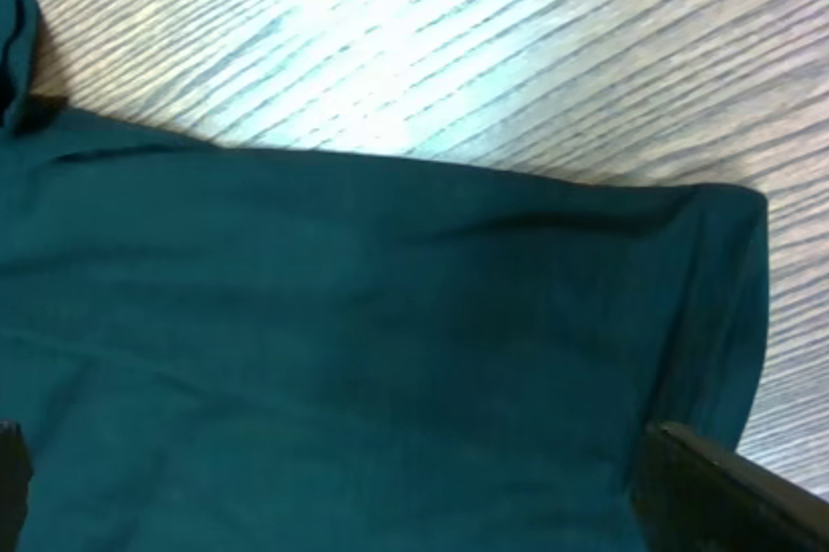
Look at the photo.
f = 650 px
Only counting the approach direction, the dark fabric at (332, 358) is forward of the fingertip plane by 18 cm.
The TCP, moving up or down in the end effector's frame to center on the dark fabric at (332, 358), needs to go 12 cm down.
